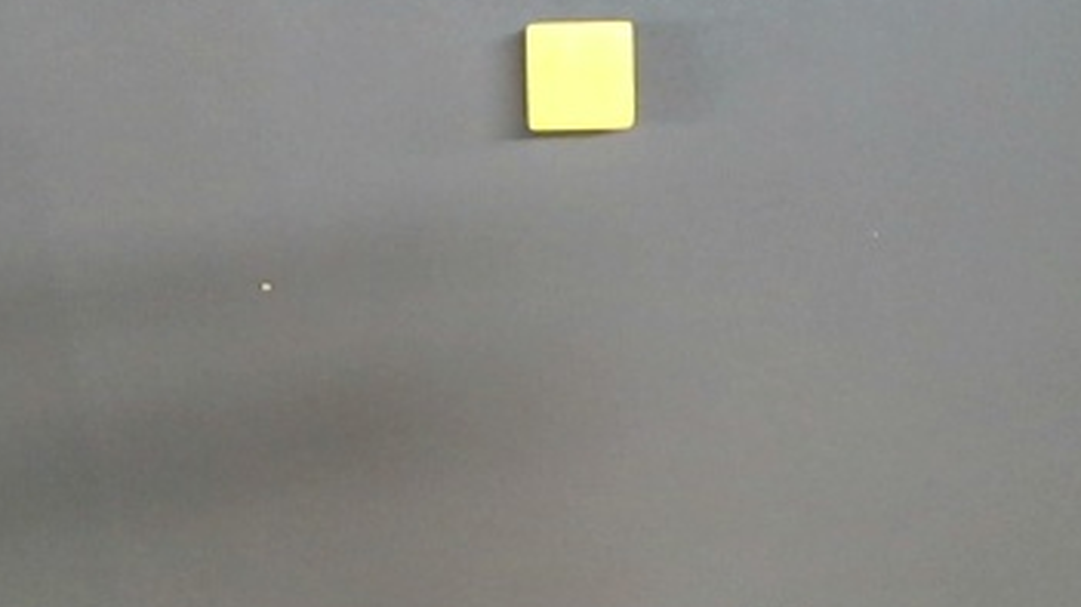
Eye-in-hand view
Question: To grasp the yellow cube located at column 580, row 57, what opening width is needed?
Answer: 49 millimetres.

